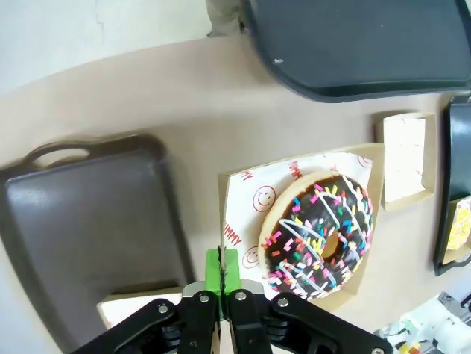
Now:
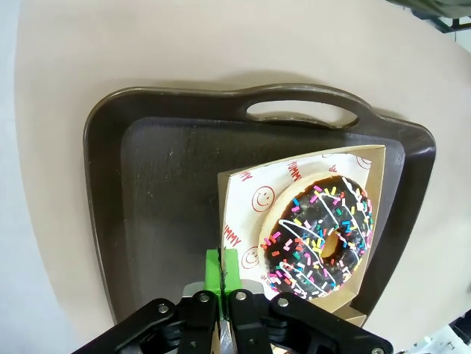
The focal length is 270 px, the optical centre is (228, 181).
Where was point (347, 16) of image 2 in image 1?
[75, 87]
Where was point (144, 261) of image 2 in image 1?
[26, 258]
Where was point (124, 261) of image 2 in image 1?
[18, 259]
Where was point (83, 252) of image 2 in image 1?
[2, 257]
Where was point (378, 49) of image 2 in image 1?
[103, 95]
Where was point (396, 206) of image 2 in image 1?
[167, 199]
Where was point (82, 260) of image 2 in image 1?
[4, 262]
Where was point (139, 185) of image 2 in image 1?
[11, 215]
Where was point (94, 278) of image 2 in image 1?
[12, 273]
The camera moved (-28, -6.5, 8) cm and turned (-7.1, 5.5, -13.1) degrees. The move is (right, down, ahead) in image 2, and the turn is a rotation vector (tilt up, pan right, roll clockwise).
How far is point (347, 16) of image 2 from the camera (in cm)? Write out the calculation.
Same point in image 1: (75, 87)
Lens distortion: too large to triangulate
Depth by eye: about 17.4 cm
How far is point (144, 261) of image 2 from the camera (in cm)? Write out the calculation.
Same point in image 1: (26, 258)
Lens distortion: too large to triangulate
Depth by eye: about 21.5 cm
